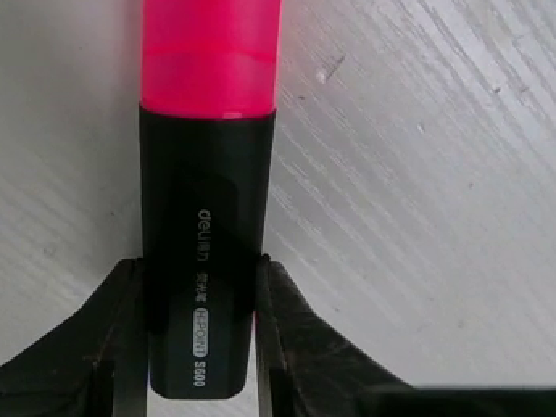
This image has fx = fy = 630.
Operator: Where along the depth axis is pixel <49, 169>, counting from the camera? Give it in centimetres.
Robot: Roughly 13.6 cm from the viewpoint.
